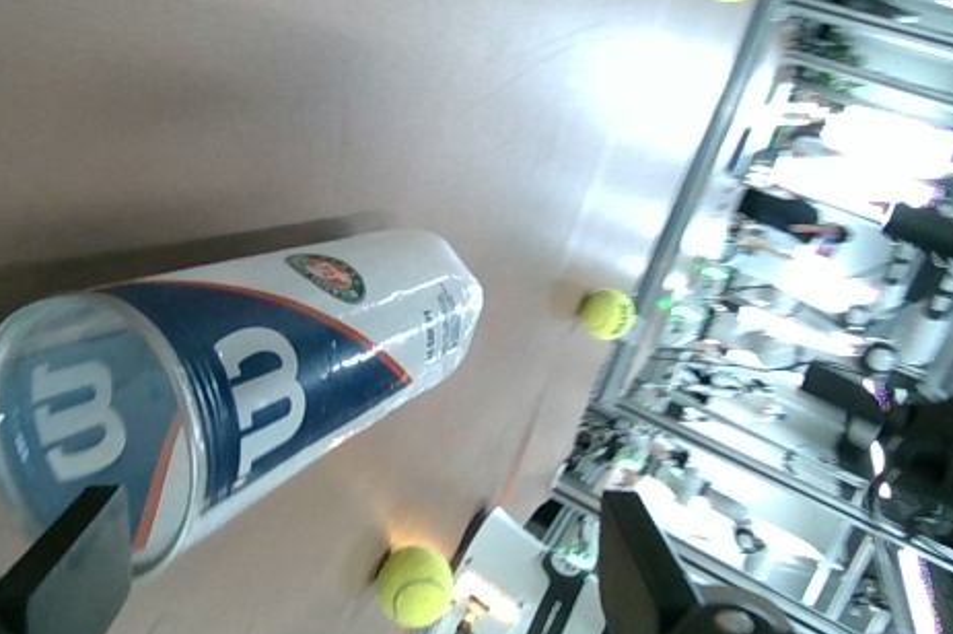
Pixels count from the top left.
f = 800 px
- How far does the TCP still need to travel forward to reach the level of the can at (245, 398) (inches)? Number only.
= 1.7
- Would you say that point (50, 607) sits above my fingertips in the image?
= no
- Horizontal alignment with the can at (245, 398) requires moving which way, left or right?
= left
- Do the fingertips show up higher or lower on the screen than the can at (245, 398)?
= lower
